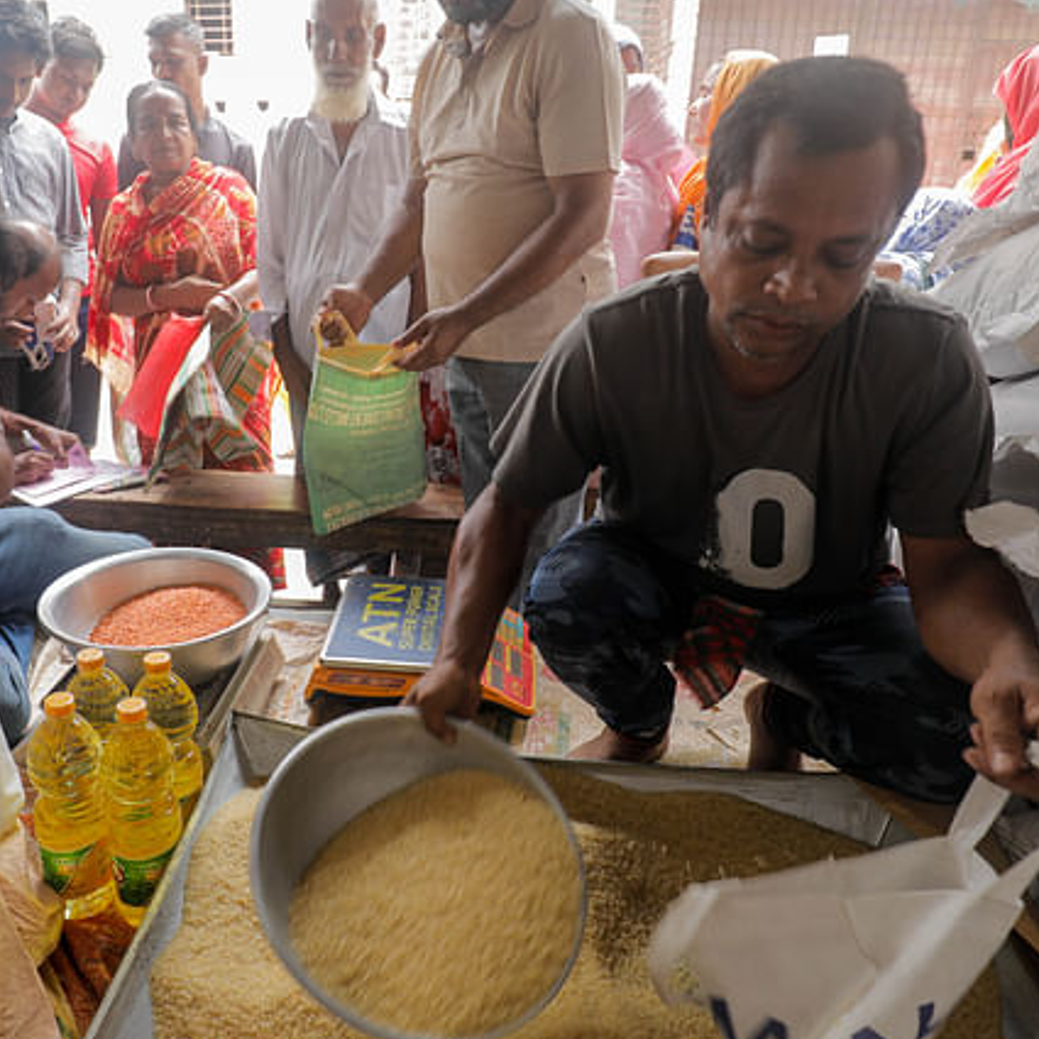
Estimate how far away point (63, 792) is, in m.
1.17
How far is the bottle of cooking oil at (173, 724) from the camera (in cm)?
128.3
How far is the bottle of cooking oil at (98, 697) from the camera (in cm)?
128.1
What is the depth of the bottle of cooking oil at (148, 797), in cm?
114.6
